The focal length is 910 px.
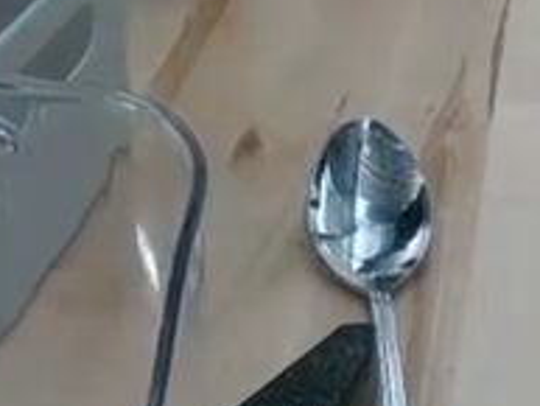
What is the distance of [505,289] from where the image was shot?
10.42 inches

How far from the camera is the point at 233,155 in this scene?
0.323m

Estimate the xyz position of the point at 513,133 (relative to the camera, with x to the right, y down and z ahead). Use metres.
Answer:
(0.088, -0.025, 0.319)

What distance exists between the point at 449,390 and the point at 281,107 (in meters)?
0.140

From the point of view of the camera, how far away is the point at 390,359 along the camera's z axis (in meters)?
0.249

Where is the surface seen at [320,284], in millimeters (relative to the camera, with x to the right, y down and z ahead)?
(16, 24, 273)

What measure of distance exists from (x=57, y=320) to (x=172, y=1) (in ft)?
0.585

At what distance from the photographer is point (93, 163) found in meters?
0.301

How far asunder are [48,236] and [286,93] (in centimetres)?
11.0

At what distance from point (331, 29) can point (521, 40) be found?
0.260 ft

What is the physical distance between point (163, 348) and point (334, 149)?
0.080 metres

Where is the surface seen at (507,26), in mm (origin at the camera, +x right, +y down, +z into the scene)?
(100, -74, 370)

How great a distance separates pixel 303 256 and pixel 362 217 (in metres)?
0.024

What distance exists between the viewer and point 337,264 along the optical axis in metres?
0.267

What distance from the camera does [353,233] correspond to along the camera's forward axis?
27.0 centimetres

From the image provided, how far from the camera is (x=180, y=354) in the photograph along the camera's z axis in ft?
0.852

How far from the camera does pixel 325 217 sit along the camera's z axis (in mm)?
276

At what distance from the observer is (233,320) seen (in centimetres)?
26.6
